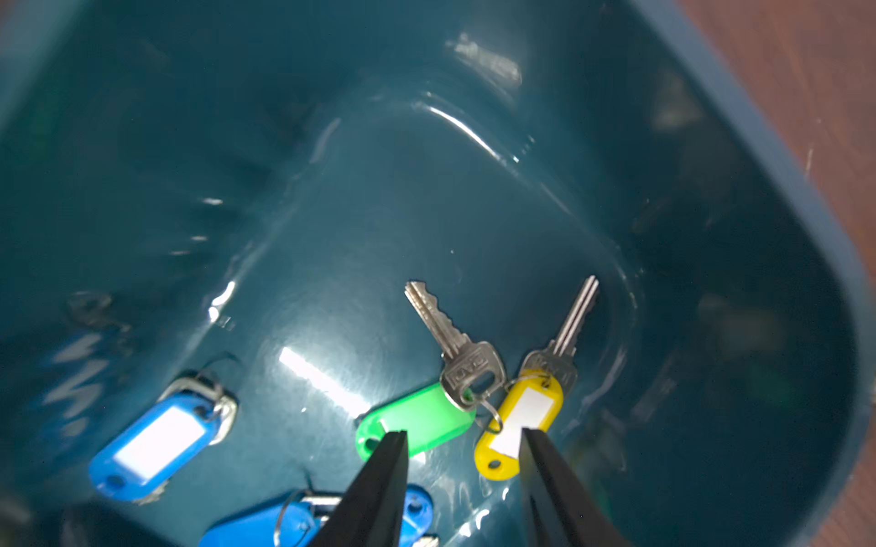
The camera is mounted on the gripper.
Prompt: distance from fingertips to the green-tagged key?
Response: 3.4 centimetres

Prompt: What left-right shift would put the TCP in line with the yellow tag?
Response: right 2.7 centimetres

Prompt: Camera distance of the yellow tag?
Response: 12.7 centimetres

